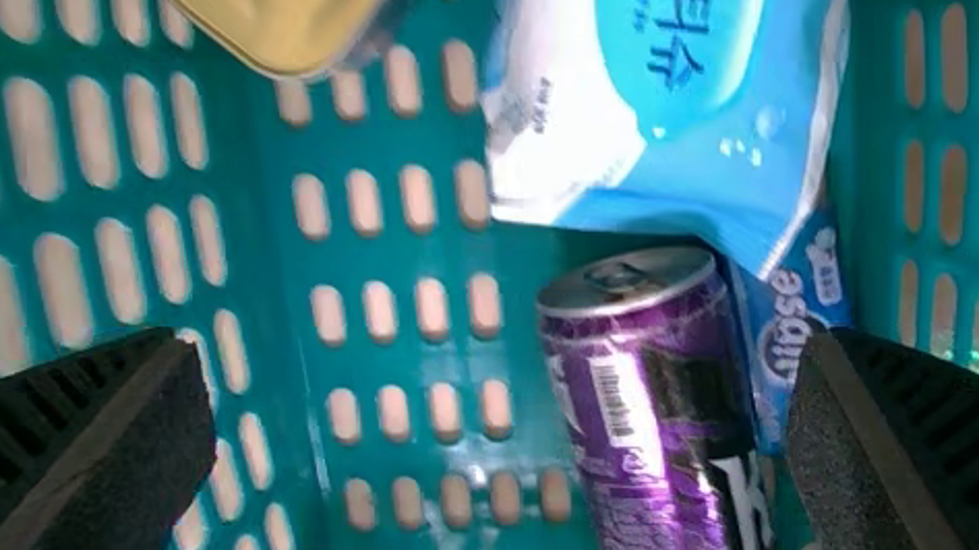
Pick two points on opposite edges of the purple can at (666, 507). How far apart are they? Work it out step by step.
Physical size ≈ 5.0 cm
Edge pixels: (595, 525), (761, 484)
Size in pixels = √((761 - 595)² + (525 - 484)²) = 171 px
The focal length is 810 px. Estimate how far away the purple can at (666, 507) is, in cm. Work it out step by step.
Depth = focal length · physical size / size in pixels = 810 · 5.0 / 171 = 23.7 cm
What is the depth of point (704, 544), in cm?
22.6
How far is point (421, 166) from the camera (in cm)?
25.6
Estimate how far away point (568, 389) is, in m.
0.226
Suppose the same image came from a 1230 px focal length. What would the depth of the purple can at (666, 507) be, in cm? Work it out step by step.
Depth = focal length · physical size / size in pixels = 1230 · 5.0 / 171 = 36.0 cm
